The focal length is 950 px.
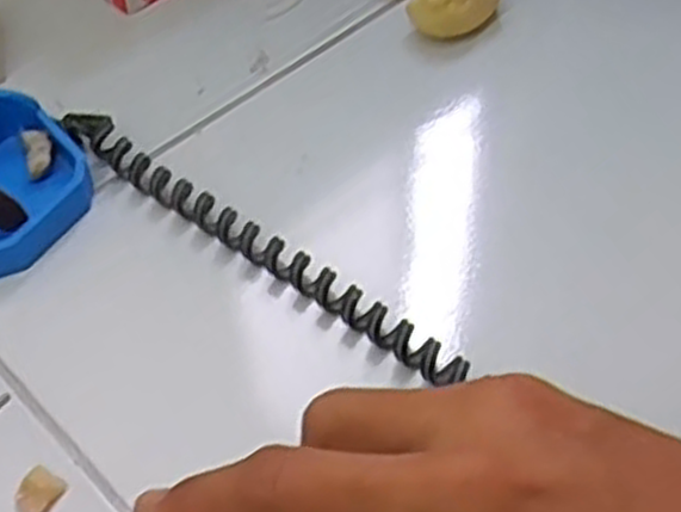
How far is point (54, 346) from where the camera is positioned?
13.93 inches

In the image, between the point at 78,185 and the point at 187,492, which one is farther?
the point at 78,185

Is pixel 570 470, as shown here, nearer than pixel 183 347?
Yes

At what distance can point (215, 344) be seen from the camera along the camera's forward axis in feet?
1.15

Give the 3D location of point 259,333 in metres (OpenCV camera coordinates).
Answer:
(-0.030, 0.029, 0.352)

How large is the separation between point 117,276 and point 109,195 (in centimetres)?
4.2

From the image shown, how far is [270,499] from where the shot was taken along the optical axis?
8.75 inches

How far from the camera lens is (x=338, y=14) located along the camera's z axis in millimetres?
470

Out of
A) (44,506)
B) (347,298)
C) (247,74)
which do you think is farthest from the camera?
(247,74)

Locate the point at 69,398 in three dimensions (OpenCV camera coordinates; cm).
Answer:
(-9.7, 5.1, 34.2)

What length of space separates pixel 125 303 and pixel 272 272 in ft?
0.19

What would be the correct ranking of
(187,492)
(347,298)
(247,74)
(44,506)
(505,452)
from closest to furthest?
(505,452) → (187,492) → (44,506) → (347,298) → (247,74)

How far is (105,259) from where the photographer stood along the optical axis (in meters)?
0.38

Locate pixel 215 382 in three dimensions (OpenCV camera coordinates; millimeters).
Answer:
(-46, 46, 346)

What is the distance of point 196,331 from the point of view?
0.35 metres

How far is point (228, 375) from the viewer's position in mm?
346

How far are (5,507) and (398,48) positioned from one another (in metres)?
0.27

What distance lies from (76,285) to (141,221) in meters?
0.04

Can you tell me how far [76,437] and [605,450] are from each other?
0.19 metres

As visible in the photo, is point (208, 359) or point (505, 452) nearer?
point (505, 452)

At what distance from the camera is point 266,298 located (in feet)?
1.17

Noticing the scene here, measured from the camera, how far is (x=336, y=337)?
0.35m

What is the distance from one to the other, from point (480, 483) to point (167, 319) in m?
0.18
